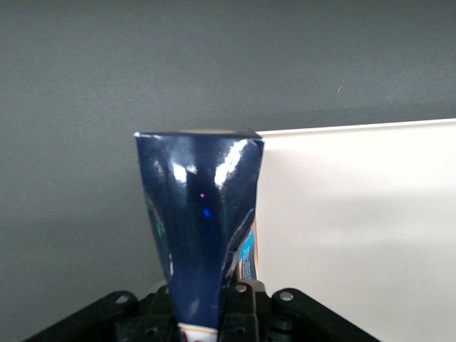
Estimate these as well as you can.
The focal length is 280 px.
### In the gripper's camera frame: up or down to point at the cookie box seen at (203, 228)? Reply in plain English.
Pointing the TCP at the cookie box seen at (203, 228) means moving it in the image up.

